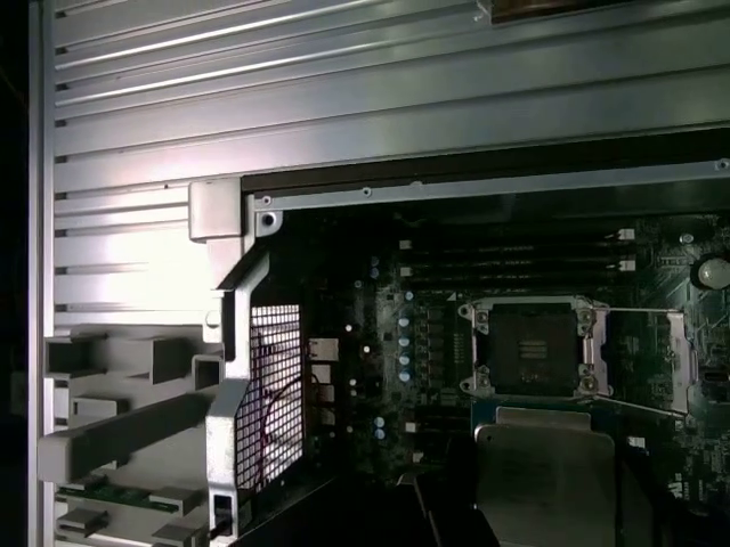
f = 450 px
Could you check if the held cpu at x=545, y=479 is closer to the camera than 90 millimetres?
1. No 2. Yes
1

Find the distance between pixel x=254, y=84 and the camera.
1. 1551 millimetres 2. 756 millimetres 3. 368 millimetres
3

What depth does the camera see pixel x=168, y=396 at?
1. 376 millimetres 2. 203 millimetres 3. 697 millimetres
1

From this vantage point, how far off is pixel x=613, y=111?
1. 294 millimetres 2. 151 millimetres
1

Looking at this photo, what's the depth of pixel x=120, y=514?
1. 167 millimetres 2. 584 millimetres 3. 384 millimetres 4. 253 millimetres
3

Say which is more distant from the camera: pixel x=88, y=382 or pixel x=707, y=382.
1. pixel x=707, y=382 2. pixel x=88, y=382
2

What distance is pixel x=277, y=166 from the camera at?
1. 708 millimetres 2. 358 millimetres
2

